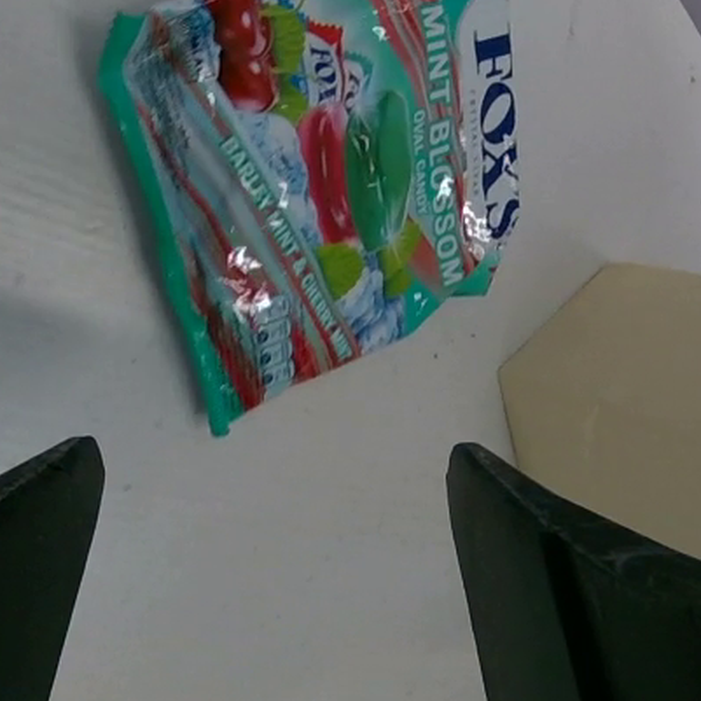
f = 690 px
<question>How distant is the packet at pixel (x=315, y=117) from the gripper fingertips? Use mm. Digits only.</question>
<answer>111</answer>
